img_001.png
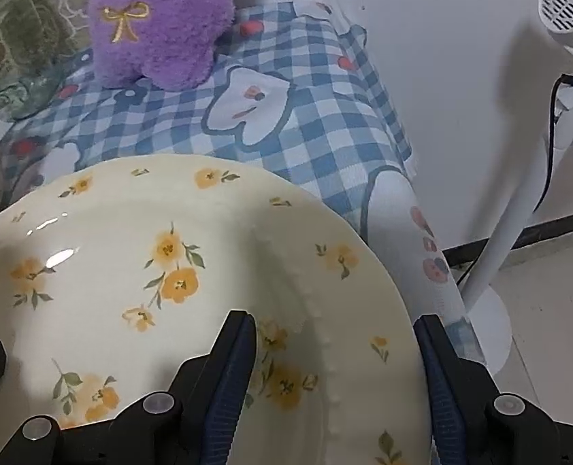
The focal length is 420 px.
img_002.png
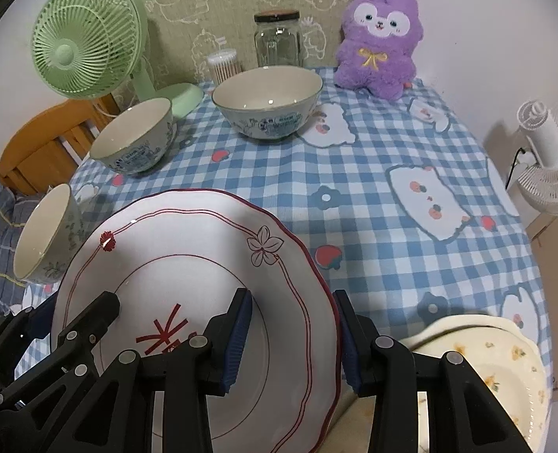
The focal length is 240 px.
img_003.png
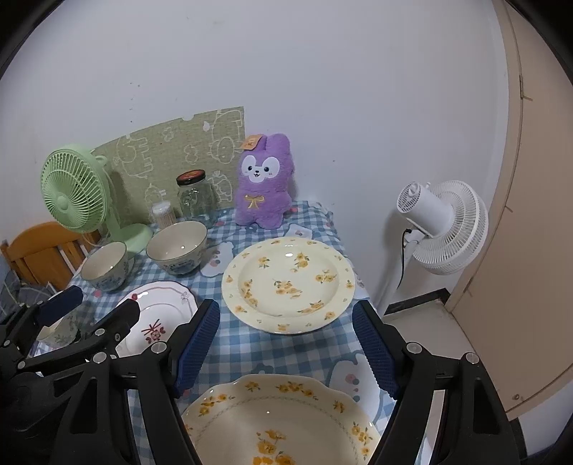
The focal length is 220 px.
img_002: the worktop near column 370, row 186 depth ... 0.23 m
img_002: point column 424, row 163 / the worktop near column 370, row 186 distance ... 0.09 m
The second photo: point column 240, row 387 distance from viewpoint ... 0.11 m
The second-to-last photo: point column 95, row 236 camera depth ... 0.13 m
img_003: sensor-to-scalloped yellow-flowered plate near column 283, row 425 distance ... 0.18 m
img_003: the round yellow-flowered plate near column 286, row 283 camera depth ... 0.37 m
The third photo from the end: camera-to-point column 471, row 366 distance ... 0.09 m
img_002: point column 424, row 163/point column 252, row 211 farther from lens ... point column 424, row 163
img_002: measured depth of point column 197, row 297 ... 0.13 m
